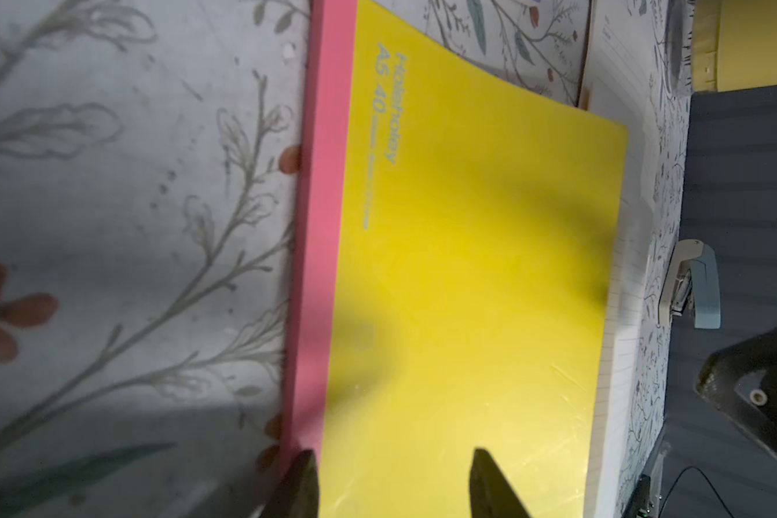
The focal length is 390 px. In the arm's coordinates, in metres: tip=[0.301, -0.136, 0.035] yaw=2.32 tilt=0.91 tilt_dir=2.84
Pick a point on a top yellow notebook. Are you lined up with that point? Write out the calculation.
Top yellow notebook: at (462, 179)
Spot straight below the gripper: (342, 442)
Gap right in the image: about 0.051 m
Gap up in the image: about 0.070 m
Image right, in the arm's axes = (cos(yaw), sin(yaw)) = (cos(2.32), sin(2.32)) = (-0.681, 0.732)
Image up, in the arm's axes = (-sin(yaw), cos(yaw)) = (-0.732, -0.681)
Move = gap right * image right + gap up * image up = 0.051 * (-0.681, 0.732) + 0.070 * (-0.732, -0.681) = (-0.086, -0.010) m
Goal = tip + move = (0.301, -0.136) + (-0.086, -0.010) = (0.215, -0.146) m
Length of the move = sqrt((-0.086)^2 + (-0.010)^2) = 0.087 m
Lined up (within 0.02 m)? 0.087 >= 0.02, so no
